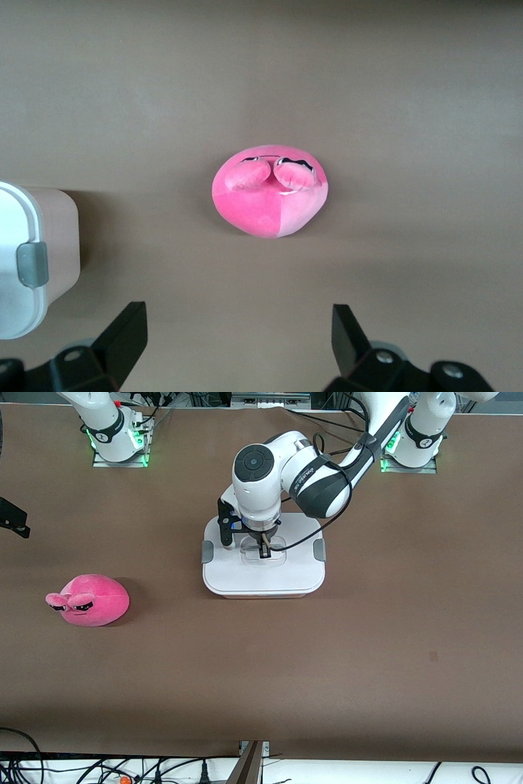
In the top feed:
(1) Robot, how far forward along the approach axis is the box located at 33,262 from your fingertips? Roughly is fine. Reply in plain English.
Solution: To be level with the box located at 33,262, the gripper must still advance 28 cm.
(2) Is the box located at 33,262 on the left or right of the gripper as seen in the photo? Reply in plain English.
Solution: Horizontally, the box located at 33,262 is offset from the gripper to the left.
